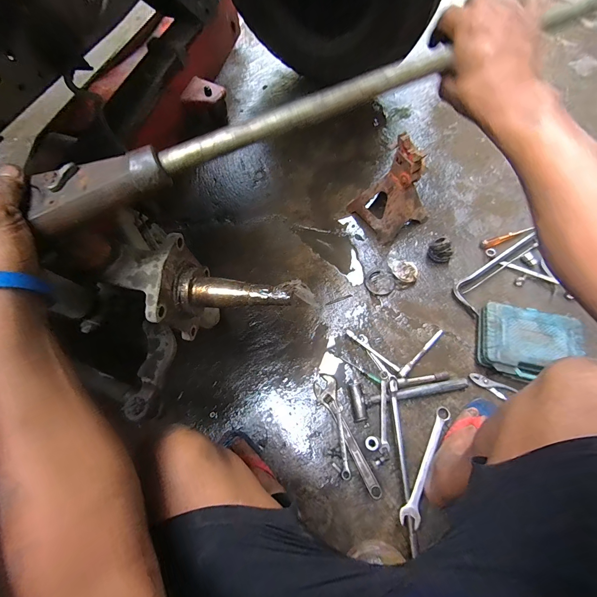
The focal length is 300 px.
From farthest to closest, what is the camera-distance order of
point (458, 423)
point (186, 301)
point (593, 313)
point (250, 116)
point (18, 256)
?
point (250, 116)
point (458, 423)
point (186, 301)
point (593, 313)
point (18, 256)

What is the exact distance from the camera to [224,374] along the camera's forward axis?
0.817m

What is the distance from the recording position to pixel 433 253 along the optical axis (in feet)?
2.933

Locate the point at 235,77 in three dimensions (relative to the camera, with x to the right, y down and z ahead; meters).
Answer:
(-0.264, -0.921, 1.256)

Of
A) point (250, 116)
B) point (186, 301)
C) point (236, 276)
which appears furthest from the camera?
point (250, 116)

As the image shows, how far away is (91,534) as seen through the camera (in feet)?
0.726

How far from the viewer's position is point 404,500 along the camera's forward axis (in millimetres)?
693

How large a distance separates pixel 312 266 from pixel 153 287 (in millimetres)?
613

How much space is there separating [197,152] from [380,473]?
0.763 meters

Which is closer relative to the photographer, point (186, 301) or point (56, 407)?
point (56, 407)

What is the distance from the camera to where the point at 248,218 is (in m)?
1.026

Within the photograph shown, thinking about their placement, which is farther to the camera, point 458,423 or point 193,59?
point 193,59

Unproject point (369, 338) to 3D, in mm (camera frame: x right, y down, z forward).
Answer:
(198, 111, 841)

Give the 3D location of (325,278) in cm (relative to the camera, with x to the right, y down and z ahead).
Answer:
(8.2, -6.2, 90.9)

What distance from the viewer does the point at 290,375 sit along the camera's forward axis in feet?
2.677

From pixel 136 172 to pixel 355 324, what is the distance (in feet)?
2.268

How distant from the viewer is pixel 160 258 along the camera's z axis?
0.366 metres

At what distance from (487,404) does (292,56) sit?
53.96 inches

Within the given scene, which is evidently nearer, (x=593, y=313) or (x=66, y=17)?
(x=593, y=313)

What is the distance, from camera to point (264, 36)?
3.694 ft

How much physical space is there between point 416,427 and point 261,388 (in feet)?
1.345

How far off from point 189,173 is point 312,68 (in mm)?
644

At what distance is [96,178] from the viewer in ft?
0.860
